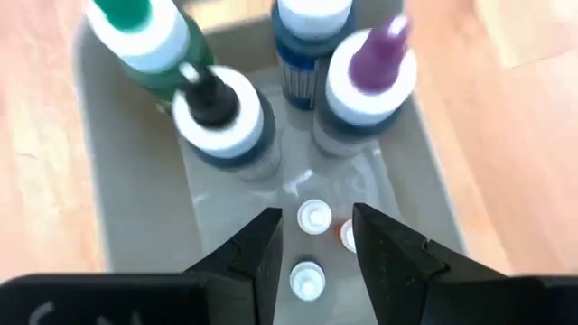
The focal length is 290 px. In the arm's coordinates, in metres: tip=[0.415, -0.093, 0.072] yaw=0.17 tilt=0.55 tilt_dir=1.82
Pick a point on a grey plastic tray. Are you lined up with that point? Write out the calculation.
Grey plastic tray: at (126, 217)
Spot straight below the gripper: (314, 214)
Gap right in the image: about -0.079 m
Gap up in the image: about -0.002 m
Image right, in the arm's axes = (cos(yaw), sin(yaw)) = (cos(0.17), sin(0.17)) = (0.986, 0.169)
Image up, in the arm's axes = (-sin(yaw), cos(yaw)) = (-0.169, 0.986)
Move = gap right * image right + gap up * image up = -0.079 * (0.986, 0.169) + (-0.002) * (-0.169, 0.986) = (-0.078, -0.015) m
Target = tip + move = (0.415, -0.093) + (-0.078, -0.015) = (0.337, -0.108) m
Distance to move = sqrt((-0.078)^2 + (-0.015)^2) = 0.079 m
Lined up (within 0.02 m)? 0.079 >= 0.02, so no
